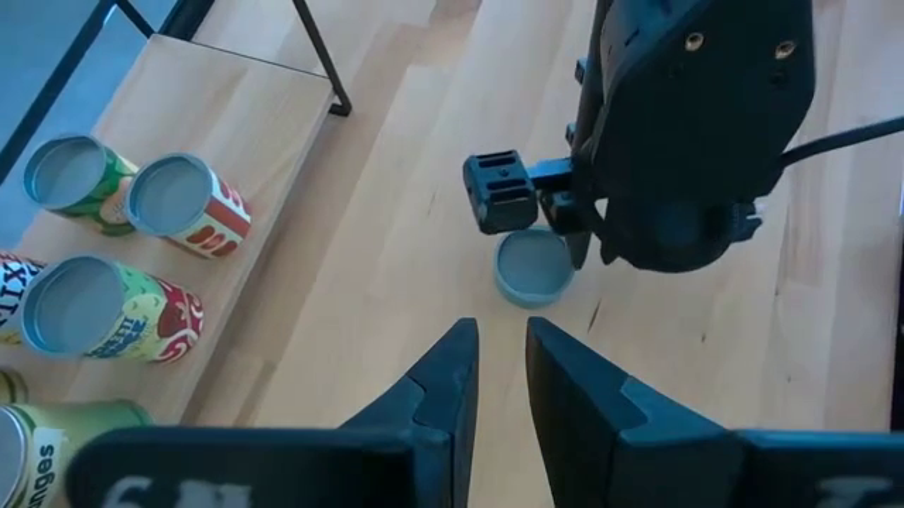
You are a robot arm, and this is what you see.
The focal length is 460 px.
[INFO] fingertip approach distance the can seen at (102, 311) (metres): 0.15
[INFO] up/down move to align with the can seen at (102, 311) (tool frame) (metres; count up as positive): -0.07
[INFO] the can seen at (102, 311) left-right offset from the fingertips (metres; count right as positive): -0.23
